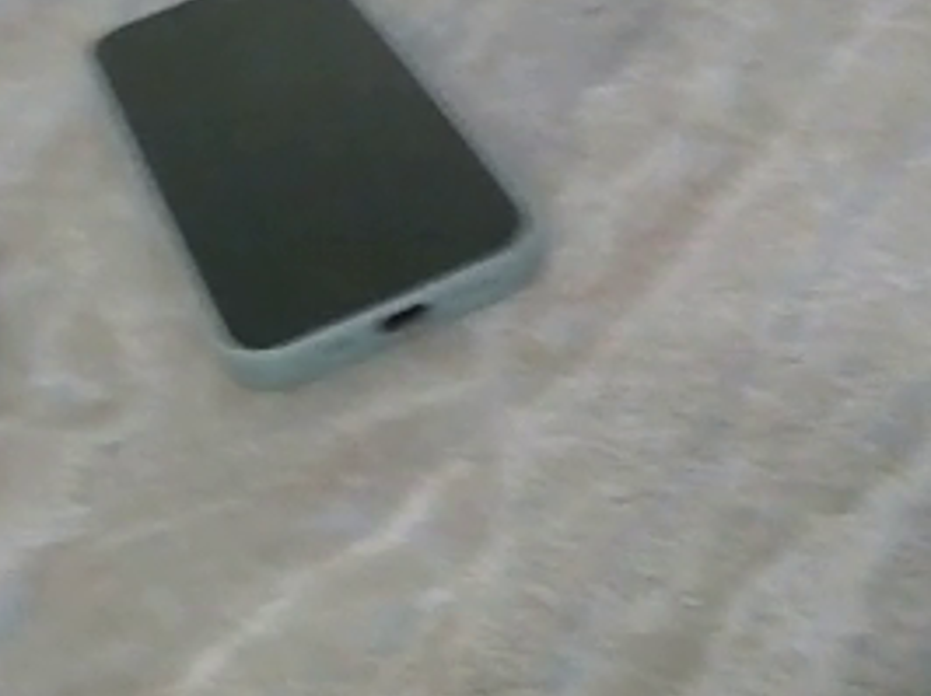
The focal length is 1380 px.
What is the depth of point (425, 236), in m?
0.293
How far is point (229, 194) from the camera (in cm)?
31.4
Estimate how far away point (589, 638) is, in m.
0.230
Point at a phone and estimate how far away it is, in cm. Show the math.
Position in the image: (344, 222)
Endpoints: (174, 222), (440, 104)
Size in pixels = sqrt((440 - 174)**2 + (222 - 104)**2) = 291 px
Real size ~ 6.7 cm
Distance from the camera = focal length * real size / size in pixels = 1380 * 6.7 / 291 = 31.8 cm
